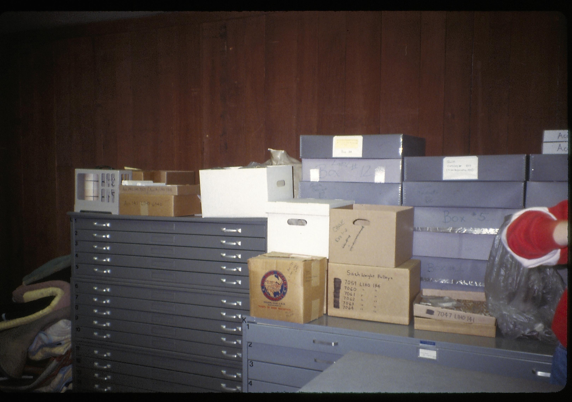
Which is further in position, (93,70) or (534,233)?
(93,70)

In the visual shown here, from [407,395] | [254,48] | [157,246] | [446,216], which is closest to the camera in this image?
[407,395]

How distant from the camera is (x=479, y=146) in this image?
2309 mm

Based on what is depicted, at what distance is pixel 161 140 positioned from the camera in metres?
3.14

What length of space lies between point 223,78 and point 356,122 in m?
1.02

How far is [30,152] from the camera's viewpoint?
3.64m

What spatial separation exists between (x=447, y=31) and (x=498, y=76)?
1.27 feet

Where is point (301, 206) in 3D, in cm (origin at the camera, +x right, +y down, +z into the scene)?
(7, 3, 193)

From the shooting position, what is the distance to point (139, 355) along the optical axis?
245 cm

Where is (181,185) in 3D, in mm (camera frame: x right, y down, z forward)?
(-642, -98, 2504)

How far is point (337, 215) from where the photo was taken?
1.85 meters

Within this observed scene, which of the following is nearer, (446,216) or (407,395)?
(407,395)

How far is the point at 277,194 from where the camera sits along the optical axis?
2213 mm

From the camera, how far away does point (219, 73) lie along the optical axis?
2928mm

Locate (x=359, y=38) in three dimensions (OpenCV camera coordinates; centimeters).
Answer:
(46, -102, 255)

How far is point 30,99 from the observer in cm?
361

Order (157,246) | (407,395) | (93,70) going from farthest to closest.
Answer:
1. (93,70)
2. (157,246)
3. (407,395)

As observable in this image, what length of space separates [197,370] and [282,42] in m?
2.14

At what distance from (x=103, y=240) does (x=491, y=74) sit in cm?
246

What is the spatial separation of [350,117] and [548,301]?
150 centimetres

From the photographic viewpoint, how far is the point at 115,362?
2504mm

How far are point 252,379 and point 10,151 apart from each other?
10.4 ft
